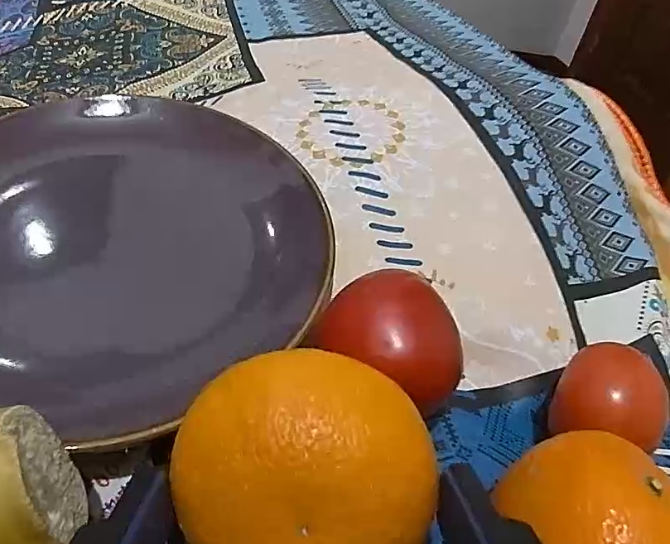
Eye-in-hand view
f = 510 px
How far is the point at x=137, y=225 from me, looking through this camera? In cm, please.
Approximately 19.5 cm.
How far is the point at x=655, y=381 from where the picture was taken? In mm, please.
About 150 mm from the camera.
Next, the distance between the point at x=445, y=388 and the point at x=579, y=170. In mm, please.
roughly 171 mm
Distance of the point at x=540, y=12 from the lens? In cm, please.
181.2 cm from the camera.
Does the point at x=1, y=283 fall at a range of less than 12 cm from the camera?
no
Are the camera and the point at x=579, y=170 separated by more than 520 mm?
no
